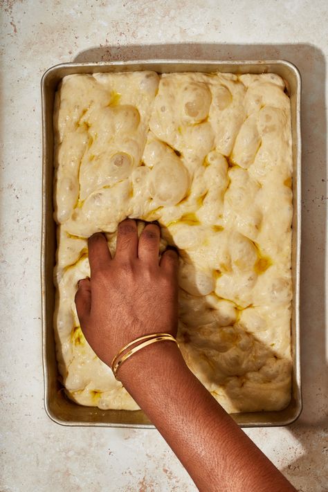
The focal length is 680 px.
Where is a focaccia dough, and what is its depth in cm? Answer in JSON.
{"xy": [198, 212], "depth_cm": 63.7}
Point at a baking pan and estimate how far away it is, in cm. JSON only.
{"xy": [49, 245], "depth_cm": 63.9}
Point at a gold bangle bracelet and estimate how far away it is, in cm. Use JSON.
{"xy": [141, 347], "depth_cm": 56.8}
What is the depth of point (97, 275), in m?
0.610
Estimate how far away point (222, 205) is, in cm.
63.3
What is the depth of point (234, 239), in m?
0.628
